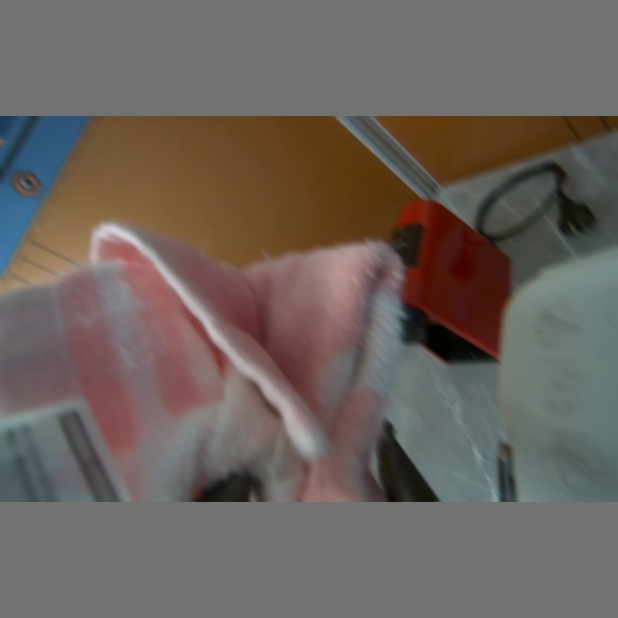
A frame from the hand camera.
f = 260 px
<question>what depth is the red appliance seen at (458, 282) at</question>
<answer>Somewhere near 36.9 centimetres.</answer>
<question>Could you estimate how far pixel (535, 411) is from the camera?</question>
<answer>Somewhere near 13.0 centimetres.</answer>
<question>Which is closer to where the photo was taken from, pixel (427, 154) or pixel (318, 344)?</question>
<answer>pixel (318, 344)</answer>
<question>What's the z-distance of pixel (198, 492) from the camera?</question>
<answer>The depth is 6.9 centimetres.</answer>
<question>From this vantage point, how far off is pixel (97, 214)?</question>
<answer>The camera is 54.9 centimetres from pixel (97, 214).</answer>
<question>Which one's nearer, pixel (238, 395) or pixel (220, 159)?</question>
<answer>Pixel (238, 395) is nearer the lens.</answer>
